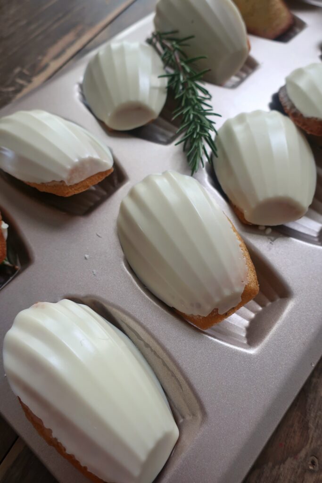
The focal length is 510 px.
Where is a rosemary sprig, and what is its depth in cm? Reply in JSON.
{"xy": [187, 98], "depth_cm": 25.5}
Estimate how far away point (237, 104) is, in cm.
27.2
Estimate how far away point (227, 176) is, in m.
0.236
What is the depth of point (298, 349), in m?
0.212
